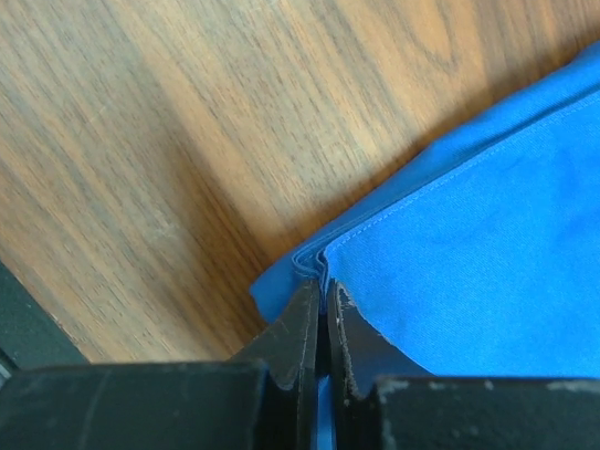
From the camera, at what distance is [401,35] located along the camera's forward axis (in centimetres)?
16.3

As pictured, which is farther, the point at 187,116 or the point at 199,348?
the point at 199,348

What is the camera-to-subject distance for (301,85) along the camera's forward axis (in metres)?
0.161

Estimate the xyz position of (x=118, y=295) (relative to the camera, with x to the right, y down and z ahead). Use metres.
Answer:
(-0.069, 0.027, 0.168)

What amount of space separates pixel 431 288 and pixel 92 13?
0.479 ft

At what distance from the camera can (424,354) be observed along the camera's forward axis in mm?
158

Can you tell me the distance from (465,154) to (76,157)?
0.451 feet

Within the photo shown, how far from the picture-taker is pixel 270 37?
155mm

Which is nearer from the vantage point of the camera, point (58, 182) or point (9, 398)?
point (9, 398)

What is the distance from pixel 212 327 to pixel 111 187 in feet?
0.218

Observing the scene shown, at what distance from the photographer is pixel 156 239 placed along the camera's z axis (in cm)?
16.6

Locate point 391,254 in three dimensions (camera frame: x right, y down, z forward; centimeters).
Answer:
(3.3, 1.1, 15.2)

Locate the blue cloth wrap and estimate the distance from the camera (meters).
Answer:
(518, 209), 0.158 meters

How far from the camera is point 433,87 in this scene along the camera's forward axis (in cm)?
17.0

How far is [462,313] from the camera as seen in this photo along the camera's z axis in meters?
0.157

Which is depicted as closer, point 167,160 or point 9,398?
point 9,398

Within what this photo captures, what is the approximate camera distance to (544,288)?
0.533 ft

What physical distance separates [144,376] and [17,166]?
14.7 centimetres
